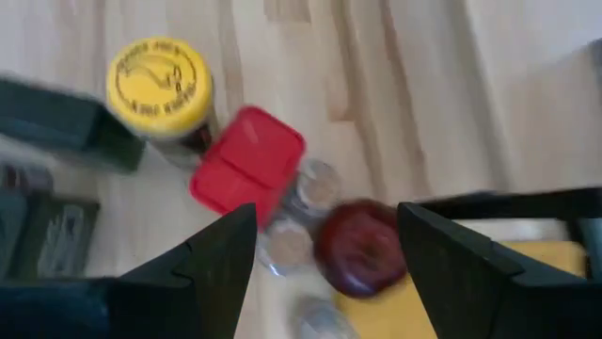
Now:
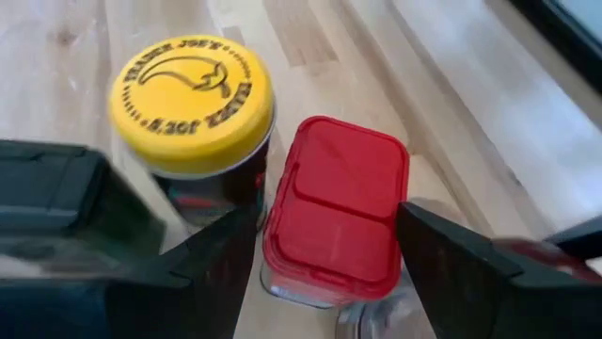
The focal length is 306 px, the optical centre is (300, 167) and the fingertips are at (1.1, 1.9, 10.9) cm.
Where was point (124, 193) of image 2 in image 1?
[114, 126]
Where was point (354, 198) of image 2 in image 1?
[255, 168]
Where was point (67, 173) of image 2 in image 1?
[78, 113]
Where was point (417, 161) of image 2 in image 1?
[347, 127]
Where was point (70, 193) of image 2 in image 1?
[82, 128]
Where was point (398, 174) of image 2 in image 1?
[289, 159]
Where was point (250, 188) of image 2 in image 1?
[198, 140]
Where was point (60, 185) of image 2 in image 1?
[75, 120]
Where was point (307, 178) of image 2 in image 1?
[229, 149]
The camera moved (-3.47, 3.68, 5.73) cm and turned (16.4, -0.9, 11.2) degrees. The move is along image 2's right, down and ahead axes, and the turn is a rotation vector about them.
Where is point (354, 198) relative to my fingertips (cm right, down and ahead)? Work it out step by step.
Same point in image 1: (255, 168)
Lens distortion: small
Corrected for the turn = (255, 168) rotated by (-16.4, 0.9, -11.2) degrees = (268, 266)
Parallax in x = 268 - 354 = -86 px
Pixels from centre = 268 - 300 = -32 px
Depth = (focal length * move right - pixels from centre * move ahead) / parallax = (306 * (-3.47) - (-32) * 5.73) / (-86) = (-1061.82 - (-183.36)) / (-86) = -878.46 / (-86) = 10.2 cm
Right of the camera = (x - centre x) * depth / focal length = (354 - 300) * 10.2 / 306 = 1.8 cm
Down from the camera = (y - centre y) * depth / focal length = (198 - 167) * 10.2 / 306 = 1.0 cm
Offset = (right, down, depth) - fingertips = (1.8, 1.0, 10.2) - (1.1, 1.9, 10.9) = (0.7, -0.9, -0.7) cm
If I closed now, would that point be between the fingertips? maybe
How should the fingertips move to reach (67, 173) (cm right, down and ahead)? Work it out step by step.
Same point in image 1: (78, 113)
Lens distortion: small
Corrected for the turn = (78, 113) rotated by (-16.4, 0.9, -11.2) degrees = (85, 245)
Parallax in y = 245 - 173 = 72 px
Pixels from centre = 245 - 167 = 78 px
Depth = (focal length * move down - pixels from centre * move ahead) / parallax = (306 * 3.68 - 78 * 5.73) / 72 = (1126.08 - 446.94) / 72 = 679.14 / 72 = 9.4 cm
Right of the camera = (x - centre x) * depth / focal length = (67 - 300) * 9.4 / 306 = -7.2 cm
Down from the camera = (y - centre y) * depth / focal length = (173 - 167) * 9.4 / 306 = 0.2 cm
Offset = (right, down, depth) - fingertips = (-7.2, 0.2, 9.4) - (1.1, 1.9, 10.9) = (-8.3, -1.7, -1.5) cm
If I closed now, would that point be between the fingertips? no
